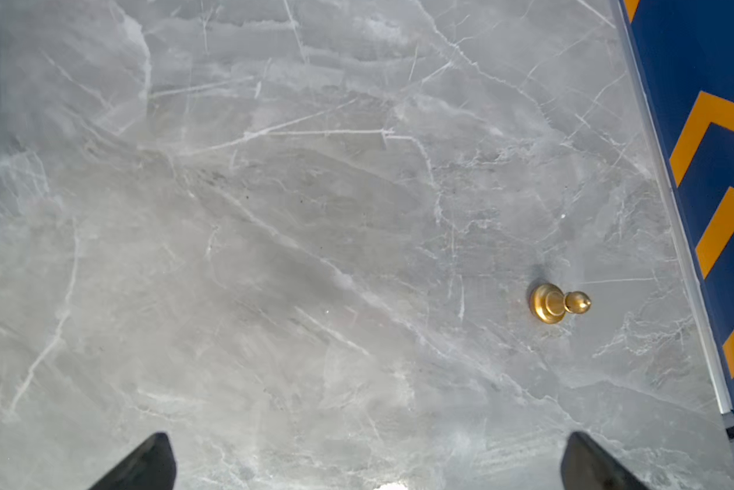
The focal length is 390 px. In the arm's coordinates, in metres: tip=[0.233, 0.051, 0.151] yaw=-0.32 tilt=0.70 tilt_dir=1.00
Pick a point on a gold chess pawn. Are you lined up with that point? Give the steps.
Gold chess pawn: pixel (556, 303)
Spot straight below the gripper: (320, 374)
Error right in the image ~ 0.155 m
Error up in the image ~ 0.041 m
Image right, in the arm's axes = (cos(yaw), sin(yaw)) = (cos(-0.32), sin(-0.32)) = (0.949, -0.315)
Image up, in the arm's axes = (-sin(yaw), cos(yaw)) = (0.315, 0.949)
Move = error right * image right + error up * image up = 0.155 * (0.949, -0.315) + 0.041 * (0.315, 0.949) = (0.160, -0.010) m
Goal = tip + move = (0.233, 0.051) + (0.160, -0.010) = (0.393, 0.041) m
Length of the move = sqrt(0.160**2 + (-0.010)**2) = 0.160 m
Lined up (within 0.02 m)? 0.160 >= 0.02, so no
